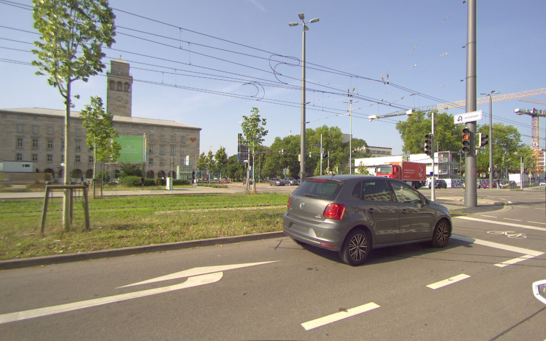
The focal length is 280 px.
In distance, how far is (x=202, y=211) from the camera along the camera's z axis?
8877 millimetres

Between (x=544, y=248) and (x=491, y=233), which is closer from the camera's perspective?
(x=544, y=248)

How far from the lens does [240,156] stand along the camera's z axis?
1616 inches

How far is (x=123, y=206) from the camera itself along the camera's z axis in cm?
1015

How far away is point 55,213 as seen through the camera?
25.9ft

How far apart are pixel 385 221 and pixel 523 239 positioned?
4231 millimetres

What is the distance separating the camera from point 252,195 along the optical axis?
1633 centimetres

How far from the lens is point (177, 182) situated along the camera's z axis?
46317 mm

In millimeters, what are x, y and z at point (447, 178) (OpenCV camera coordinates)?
(41225, 1285, 67009)

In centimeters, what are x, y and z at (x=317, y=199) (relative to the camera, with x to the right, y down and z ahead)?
(71, 43, 469)

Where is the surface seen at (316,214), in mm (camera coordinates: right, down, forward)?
(692, 664, 4634)

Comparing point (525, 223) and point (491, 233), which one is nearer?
point (491, 233)

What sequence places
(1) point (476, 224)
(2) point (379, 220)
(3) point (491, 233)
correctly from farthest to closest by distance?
(1) point (476, 224)
(3) point (491, 233)
(2) point (379, 220)

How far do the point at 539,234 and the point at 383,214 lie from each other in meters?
5.09

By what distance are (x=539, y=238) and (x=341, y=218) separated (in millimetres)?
5754

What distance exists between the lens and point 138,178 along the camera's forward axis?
4265 centimetres

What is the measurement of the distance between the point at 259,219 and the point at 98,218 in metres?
4.38

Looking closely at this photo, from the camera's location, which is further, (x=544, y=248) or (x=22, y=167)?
(x=22, y=167)

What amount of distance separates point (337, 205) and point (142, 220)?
5137mm

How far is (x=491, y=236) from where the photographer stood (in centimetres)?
674

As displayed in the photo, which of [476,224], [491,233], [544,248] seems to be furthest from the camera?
[476,224]

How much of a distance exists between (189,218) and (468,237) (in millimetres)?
6901

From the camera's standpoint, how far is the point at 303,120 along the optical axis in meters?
24.0
